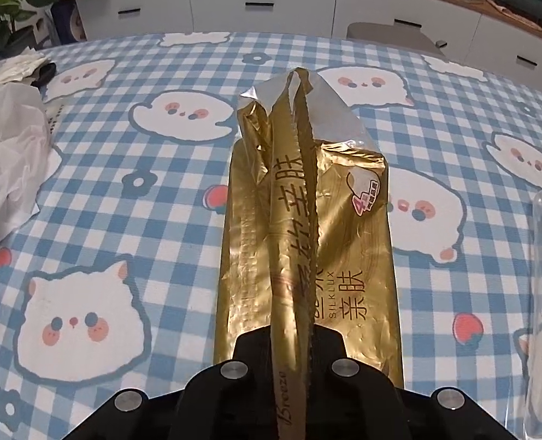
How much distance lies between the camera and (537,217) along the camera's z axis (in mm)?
225

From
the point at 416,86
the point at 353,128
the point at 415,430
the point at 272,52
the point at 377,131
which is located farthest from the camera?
the point at 272,52

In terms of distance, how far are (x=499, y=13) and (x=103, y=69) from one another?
4.543 ft

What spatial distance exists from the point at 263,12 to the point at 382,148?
1.149 meters

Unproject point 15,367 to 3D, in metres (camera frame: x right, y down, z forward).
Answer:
(-0.172, 0.097, 0.160)

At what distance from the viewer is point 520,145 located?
27.7 cm

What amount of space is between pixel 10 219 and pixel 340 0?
1245mm

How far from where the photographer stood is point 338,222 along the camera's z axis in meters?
0.145

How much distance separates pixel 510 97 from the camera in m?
0.330

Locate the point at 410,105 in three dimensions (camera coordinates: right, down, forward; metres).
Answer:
(0.137, -0.115, 0.301)

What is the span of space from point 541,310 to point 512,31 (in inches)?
53.22

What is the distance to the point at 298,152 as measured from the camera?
95 millimetres

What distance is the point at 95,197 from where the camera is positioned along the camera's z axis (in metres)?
0.237

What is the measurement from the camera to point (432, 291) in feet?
0.635

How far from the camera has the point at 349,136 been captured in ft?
0.501

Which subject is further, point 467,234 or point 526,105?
point 526,105

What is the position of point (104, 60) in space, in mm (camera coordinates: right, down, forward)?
(-219, -207, 364)

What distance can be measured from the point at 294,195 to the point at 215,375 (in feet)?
0.166

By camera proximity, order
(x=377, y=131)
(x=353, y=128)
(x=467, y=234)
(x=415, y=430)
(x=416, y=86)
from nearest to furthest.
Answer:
(x=415, y=430) < (x=353, y=128) < (x=467, y=234) < (x=377, y=131) < (x=416, y=86)

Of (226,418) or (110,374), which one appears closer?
(226,418)

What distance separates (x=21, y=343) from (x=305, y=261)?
21.1 centimetres

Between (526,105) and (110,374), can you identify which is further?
(526,105)

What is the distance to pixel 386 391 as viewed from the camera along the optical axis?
0.068m
